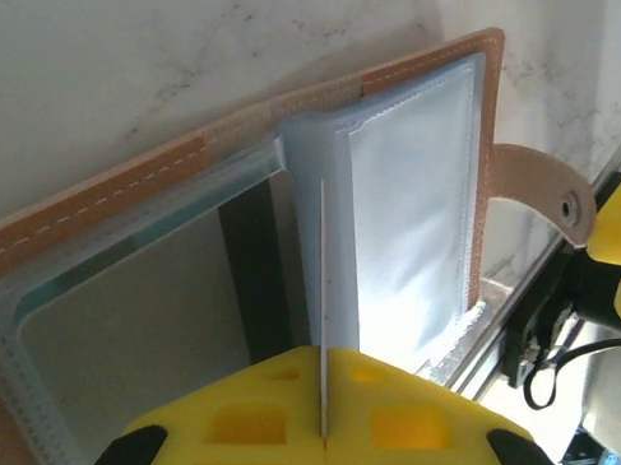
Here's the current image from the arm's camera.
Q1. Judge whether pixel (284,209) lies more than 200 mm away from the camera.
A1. no

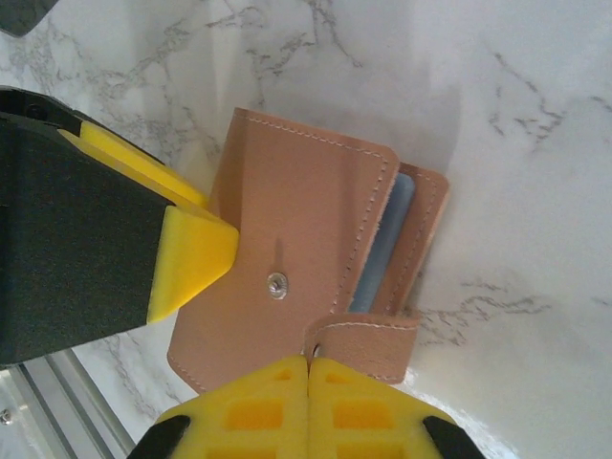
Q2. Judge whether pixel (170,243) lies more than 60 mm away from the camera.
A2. yes

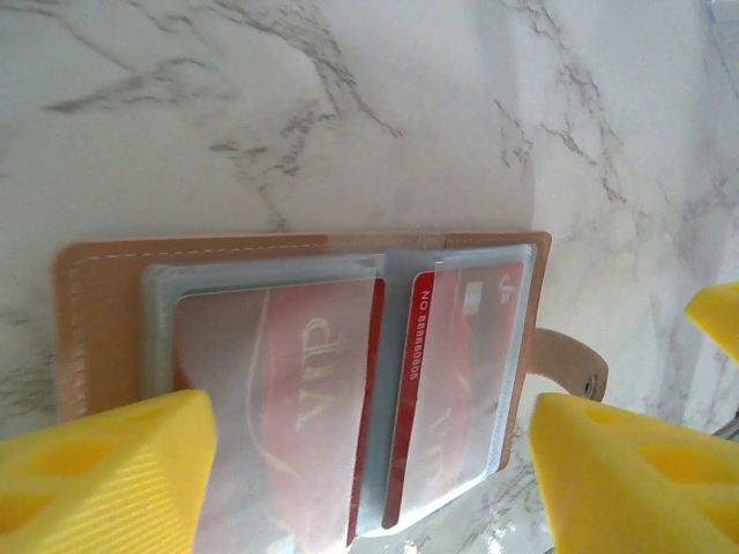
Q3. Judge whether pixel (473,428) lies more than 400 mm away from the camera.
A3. no

